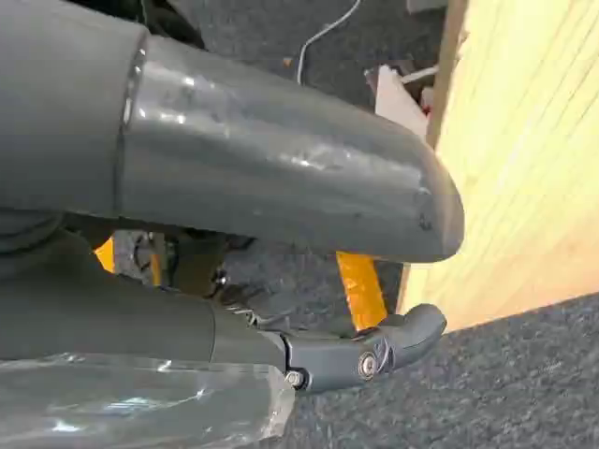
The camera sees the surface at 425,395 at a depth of 61 centimeters.
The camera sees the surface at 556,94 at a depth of 19 centimeters.
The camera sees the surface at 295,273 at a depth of 74 centimeters.
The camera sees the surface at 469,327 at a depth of 64 centimeters.
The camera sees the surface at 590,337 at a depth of 61 centimeters.
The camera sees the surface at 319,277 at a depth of 73 centimeters.
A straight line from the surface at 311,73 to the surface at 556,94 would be 84 centimeters long.
